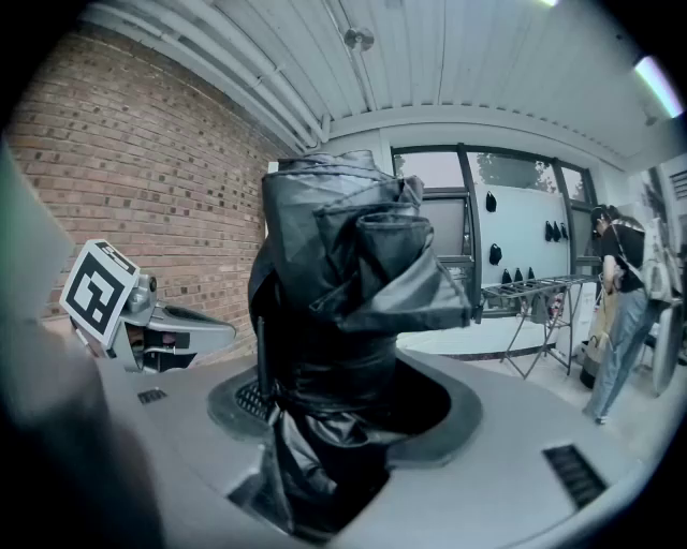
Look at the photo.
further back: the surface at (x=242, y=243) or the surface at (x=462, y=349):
the surface at (x=462, y=349)
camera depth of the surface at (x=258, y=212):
1.28 metres
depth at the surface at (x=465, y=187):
1.53 metres
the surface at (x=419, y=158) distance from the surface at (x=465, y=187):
0.68 metres
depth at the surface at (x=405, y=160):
1.78 metres
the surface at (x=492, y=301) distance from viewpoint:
1.54 metres
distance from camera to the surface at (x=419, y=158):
1.72 metres
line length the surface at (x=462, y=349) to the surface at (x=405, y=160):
2.34 metres
